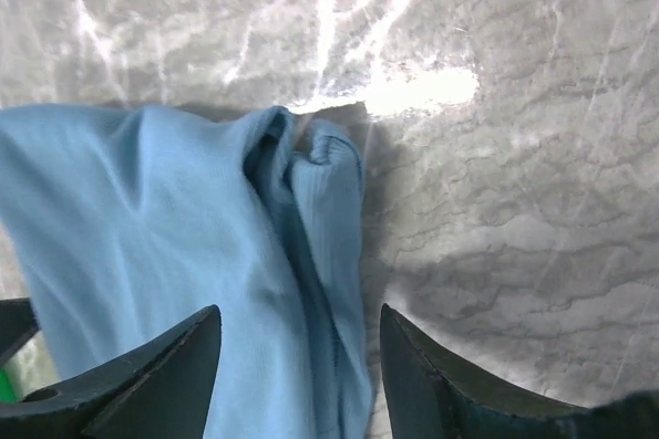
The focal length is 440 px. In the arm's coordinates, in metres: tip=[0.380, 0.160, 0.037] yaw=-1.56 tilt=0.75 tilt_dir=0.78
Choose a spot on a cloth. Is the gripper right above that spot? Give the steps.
Cloth: pixel (145, 216)
Where the gripper would land: (321, 301)
Offset right in the picture ~ -0.078 m
Offset up in the picture ~ 0.025 m
Picture right, in the arm's axes = (cos(yaw), sin(yaw)) = (cos(-1.56), sin(-1.56)) = (0.011, -1.000)
Picture up, in the arm's axes = (-sin(yaw), cos(yaw)) = (1.000, 0.011)
Move = offset right * picture right + offset up * picture up = -0.078 * (0.011, -1.000) + 0.025 * (1.000, 0.011) = (0.024, 0.078) m
New position = tip + move = (0.380, 0.160) + (0.024, 0.078) = (0.404, 0.238) m
Distance to move = sqrt(0.024**2 + 0.078**2) = 0.082 m
Lined up (within 0.02 m)? 0.082 >= 0.02, so no
